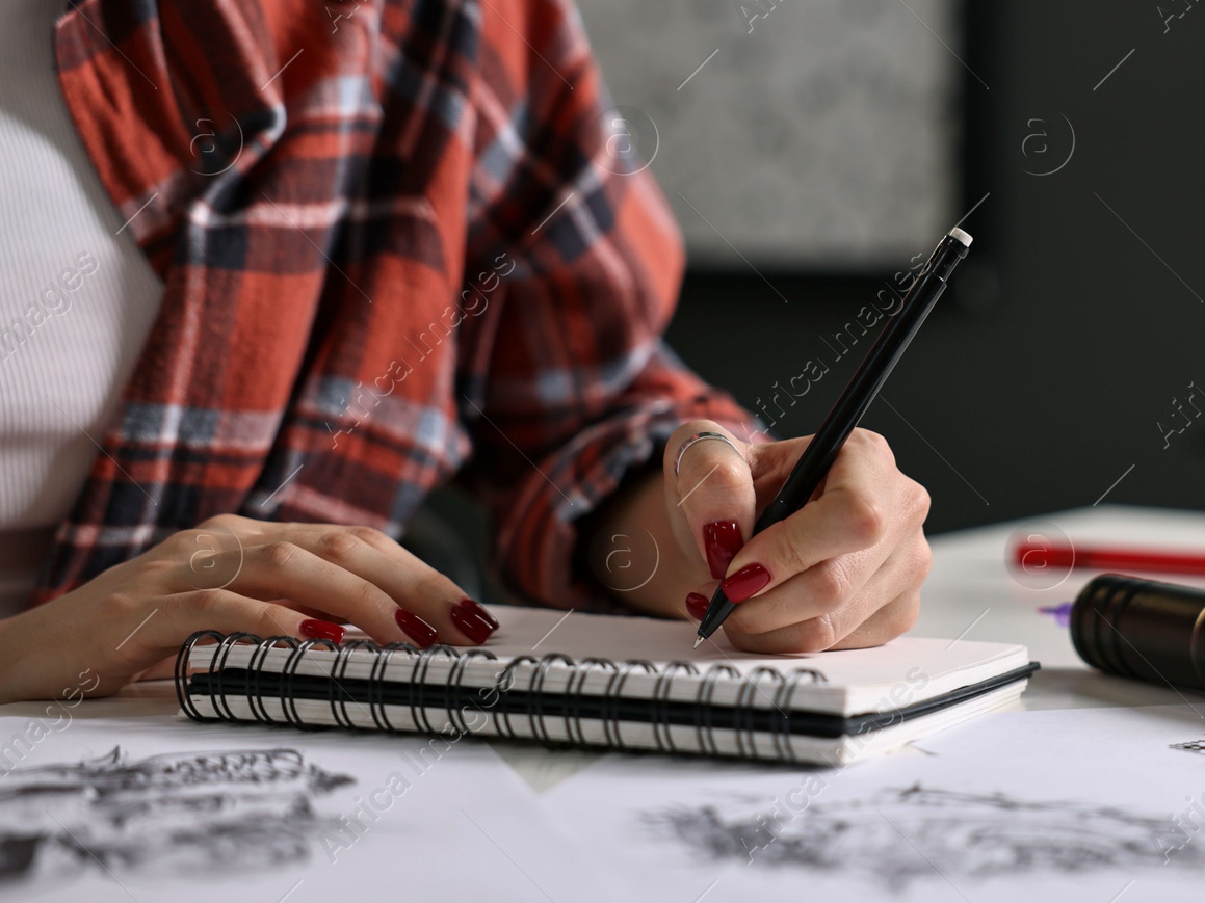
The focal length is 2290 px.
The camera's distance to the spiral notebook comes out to 56.7 cm.
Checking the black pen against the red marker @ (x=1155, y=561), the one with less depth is the black pen.
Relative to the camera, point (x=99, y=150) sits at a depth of 74.8 cm.
